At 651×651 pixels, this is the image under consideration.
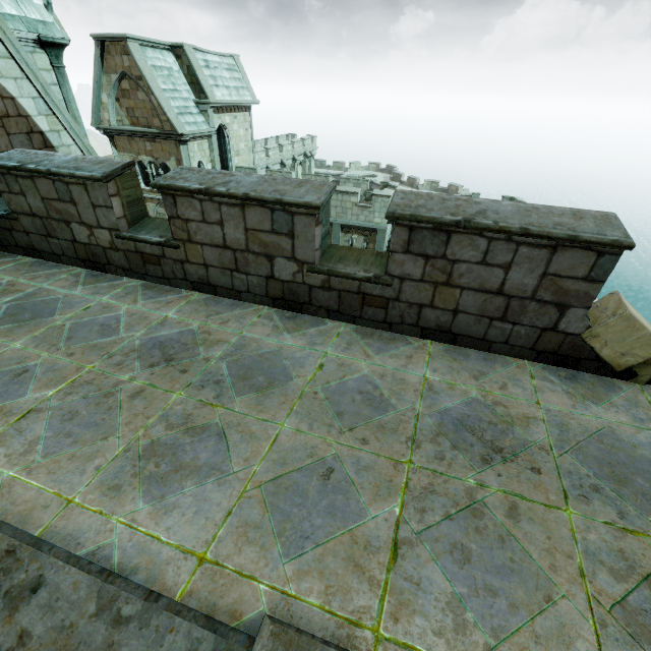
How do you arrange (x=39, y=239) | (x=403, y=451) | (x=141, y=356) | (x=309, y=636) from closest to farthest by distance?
(x=309, y=636) < (x=403, y=451) < (x=141, y=356) < (x=39, y=239)

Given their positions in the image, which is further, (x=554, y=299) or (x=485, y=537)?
(x=554, y=299)

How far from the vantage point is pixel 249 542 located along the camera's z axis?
2.36 meters

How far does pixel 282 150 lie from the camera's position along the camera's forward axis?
110 feet

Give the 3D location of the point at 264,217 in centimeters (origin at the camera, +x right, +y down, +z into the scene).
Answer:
(-78, -139, 417)

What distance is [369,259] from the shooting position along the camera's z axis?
175 inches

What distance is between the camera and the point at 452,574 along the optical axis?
7.39 feet

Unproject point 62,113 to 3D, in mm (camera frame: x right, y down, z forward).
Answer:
(-6292, -5075, 7789)

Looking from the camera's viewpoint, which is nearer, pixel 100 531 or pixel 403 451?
pixel 100 531

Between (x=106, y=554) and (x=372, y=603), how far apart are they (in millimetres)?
1852

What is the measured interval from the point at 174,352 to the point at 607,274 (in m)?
4.92

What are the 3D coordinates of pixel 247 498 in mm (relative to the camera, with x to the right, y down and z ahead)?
(-626, 1394, 2617)

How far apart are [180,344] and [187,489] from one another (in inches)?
79.0

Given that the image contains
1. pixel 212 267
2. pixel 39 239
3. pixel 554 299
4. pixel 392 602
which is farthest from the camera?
pixel 39 239

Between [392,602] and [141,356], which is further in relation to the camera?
[141,356]

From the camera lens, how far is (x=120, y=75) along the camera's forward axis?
1902 centimetres

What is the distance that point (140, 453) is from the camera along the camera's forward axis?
2.91 metres

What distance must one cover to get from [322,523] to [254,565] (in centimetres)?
55

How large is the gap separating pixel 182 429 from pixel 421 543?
2.29 meters

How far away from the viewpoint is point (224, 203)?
14.0 feet

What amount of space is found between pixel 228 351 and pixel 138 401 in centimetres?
111

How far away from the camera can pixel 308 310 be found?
478 centimetres

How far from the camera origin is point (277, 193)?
13.3 ft
